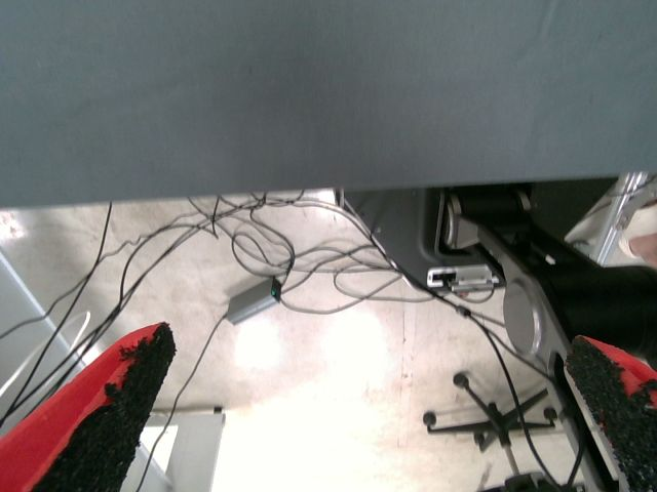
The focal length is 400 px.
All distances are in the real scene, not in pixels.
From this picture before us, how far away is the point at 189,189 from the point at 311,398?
5.989 ft

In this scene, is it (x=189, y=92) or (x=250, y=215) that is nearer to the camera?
(x=189, y=92)

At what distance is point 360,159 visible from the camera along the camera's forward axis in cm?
20.5

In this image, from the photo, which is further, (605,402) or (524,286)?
(524,286)

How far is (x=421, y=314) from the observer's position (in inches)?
61.01

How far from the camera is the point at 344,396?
6.165ft

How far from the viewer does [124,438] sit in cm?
7.3

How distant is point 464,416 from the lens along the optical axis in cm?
200.2

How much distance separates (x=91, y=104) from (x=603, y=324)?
547 mm

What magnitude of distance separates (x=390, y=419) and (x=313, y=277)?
40.57 inches

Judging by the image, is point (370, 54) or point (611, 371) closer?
point (611, 371)

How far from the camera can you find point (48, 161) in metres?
0.20

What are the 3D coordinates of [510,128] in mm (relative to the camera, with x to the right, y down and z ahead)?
(87, -60, 197)

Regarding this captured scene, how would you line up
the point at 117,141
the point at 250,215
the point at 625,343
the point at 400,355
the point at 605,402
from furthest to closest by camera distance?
the point at 400,355 > the point at 250,215 > the point at 625,343 > the point at 117,141 > the point at 605,402

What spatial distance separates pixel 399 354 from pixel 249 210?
2.948 ft

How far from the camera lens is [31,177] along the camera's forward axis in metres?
0.21

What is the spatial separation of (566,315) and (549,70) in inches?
14.96

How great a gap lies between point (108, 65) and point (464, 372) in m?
1.85

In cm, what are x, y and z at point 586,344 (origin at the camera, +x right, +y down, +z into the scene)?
(5.7, 2.2, 9.0)

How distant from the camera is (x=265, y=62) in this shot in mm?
175

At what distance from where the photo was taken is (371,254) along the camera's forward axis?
4.468 ft

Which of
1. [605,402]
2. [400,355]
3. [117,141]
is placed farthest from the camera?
[400,355]

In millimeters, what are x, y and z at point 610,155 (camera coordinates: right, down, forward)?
(144, -50, 207)
